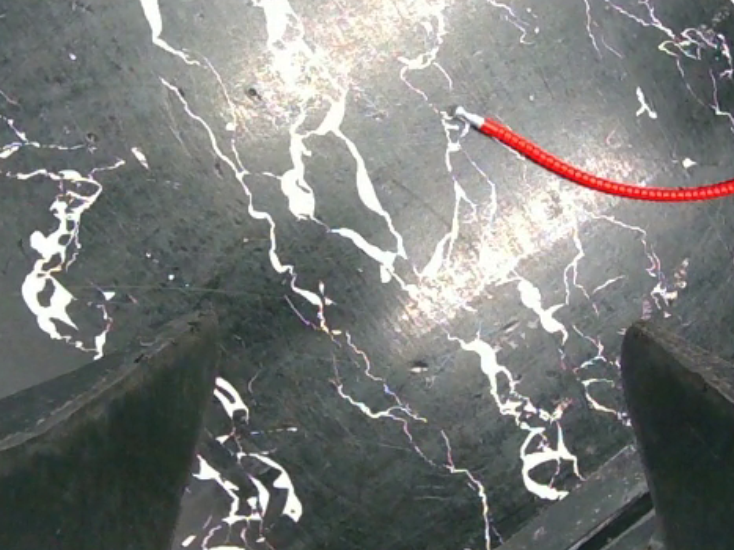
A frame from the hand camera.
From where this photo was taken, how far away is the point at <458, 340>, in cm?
30.0
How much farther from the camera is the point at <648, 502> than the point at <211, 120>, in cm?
5.0
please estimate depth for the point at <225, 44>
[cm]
27.4
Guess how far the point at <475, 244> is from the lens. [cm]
29.6
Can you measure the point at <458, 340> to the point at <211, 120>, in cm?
13.9
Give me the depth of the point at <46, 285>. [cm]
27.8
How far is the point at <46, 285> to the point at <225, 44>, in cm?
11.8
